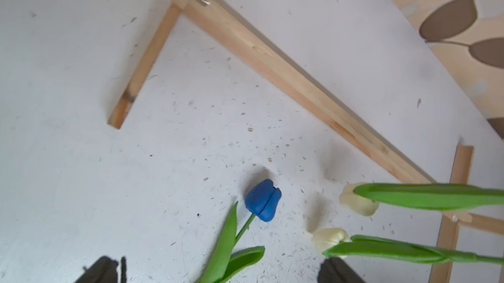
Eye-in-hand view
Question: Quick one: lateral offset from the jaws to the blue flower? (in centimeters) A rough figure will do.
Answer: Right by 5 cm

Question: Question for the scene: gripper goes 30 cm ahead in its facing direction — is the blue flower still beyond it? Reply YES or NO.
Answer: NO

